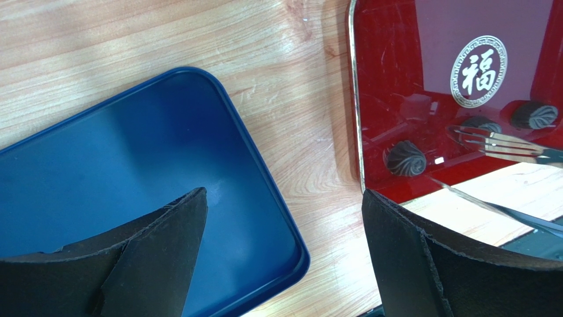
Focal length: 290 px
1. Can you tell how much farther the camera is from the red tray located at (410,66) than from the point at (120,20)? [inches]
About 2.2 inches.
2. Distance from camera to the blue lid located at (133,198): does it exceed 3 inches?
yes
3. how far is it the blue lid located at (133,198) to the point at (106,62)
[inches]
Just about 3.3 inches.
